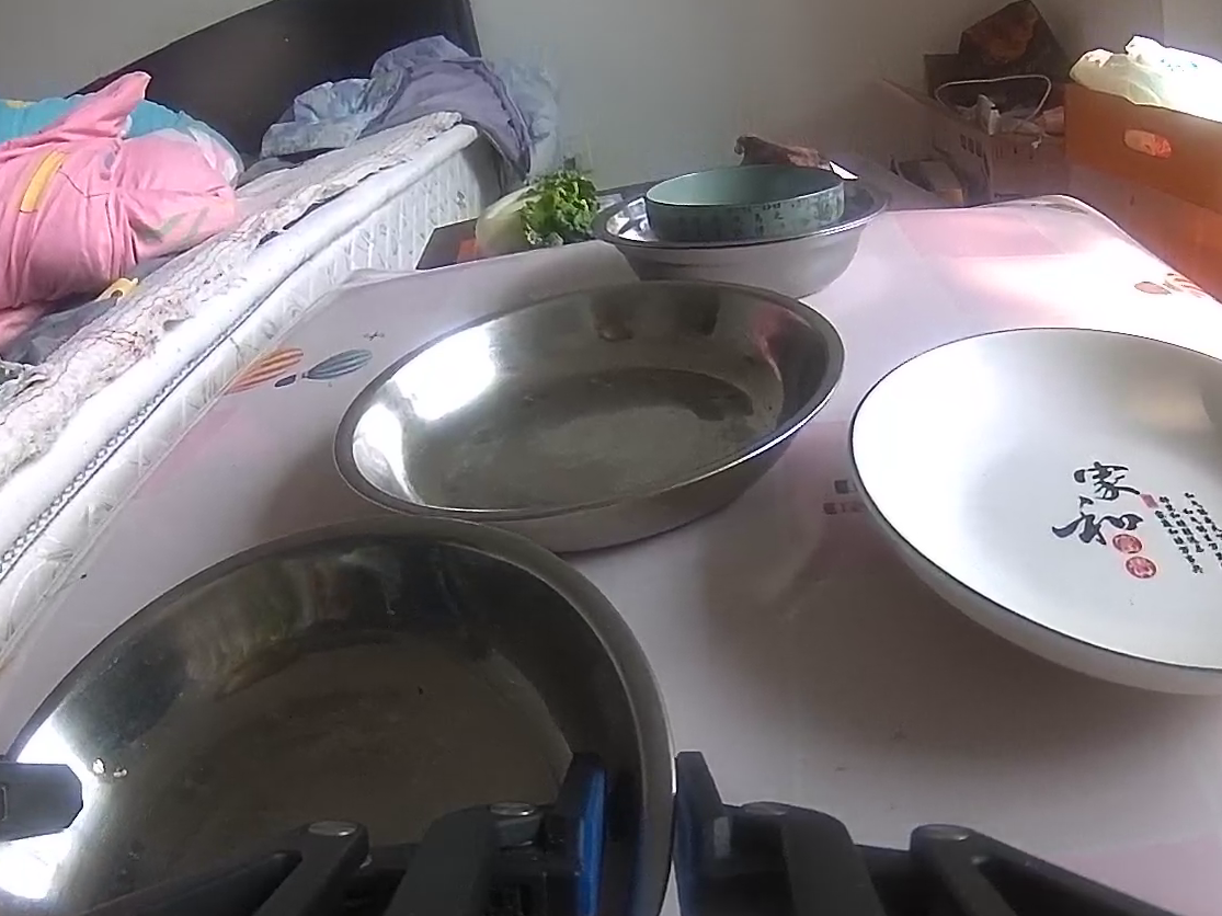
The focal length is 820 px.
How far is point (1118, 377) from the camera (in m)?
0.270
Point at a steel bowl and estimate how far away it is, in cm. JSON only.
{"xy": [597, 416], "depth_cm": 33.9}
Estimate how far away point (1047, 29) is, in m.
1.284
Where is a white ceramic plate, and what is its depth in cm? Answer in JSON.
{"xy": [1127, 505], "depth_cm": 23.3}
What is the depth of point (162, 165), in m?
0.813
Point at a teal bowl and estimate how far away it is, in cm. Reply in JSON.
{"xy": [676, 209], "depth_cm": 40.4}
